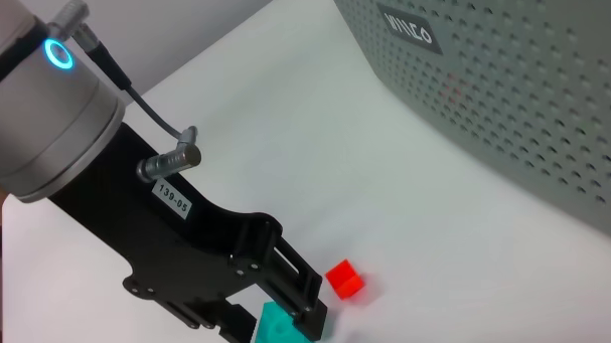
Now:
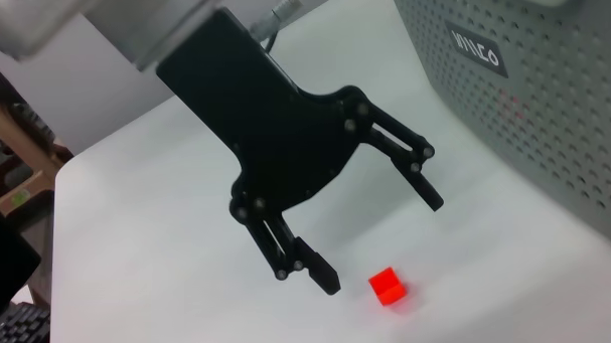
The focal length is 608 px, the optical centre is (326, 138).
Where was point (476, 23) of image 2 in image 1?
[405, 1]
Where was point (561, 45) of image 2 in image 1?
[487, 12]
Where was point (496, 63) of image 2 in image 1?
[429, 41]
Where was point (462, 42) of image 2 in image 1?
[396, 24]
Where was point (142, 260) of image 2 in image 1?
[93, 282]
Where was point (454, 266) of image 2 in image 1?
[410, 252]
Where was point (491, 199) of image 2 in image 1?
[442, 181]
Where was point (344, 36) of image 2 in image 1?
[288, 36]
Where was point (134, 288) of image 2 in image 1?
[86, 312]
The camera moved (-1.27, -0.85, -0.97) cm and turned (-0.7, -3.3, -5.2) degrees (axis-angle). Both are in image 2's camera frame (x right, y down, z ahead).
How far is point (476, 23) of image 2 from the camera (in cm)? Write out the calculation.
Match in image 1: (405, 1)
Lens distortion: small
With the camera's turn undone = (405, 1) rotated by (0.7, 3.3, 5.2) degrees = (454, 1)
Parallax in x = 454 - 476 = -22 px
Pixels from centre = 454 - 326 = 128 px
Depth = (focal length * move right - pixels from centre * move ahead) / parallax = (608 * (-1.27) - 128 * (-0.97)) / (-22) = (-772.16 - (-124.16)) / (-22) = -648 / (-22) = 29.5 cm
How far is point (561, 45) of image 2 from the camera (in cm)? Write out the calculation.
Match in image 1: (487, 12)
Lens distortion: small
With the camera's turn undone = (487, 12) rotated by (0.7, 3.3, 5.2) degrees = (537, 19)
Parallax in y = 19 - 45 = -26 px
Pixels from centre = 19 - 138 = -119 px
Depth = (focal length * move down - pixels from centre * move ahead) / parallax = (608 * (-0.85) - (-119) * (-0.97)) / (-26) = (-516.8 - 115.43) / (-26) = -632.23 / (-26) = 24.3 cm
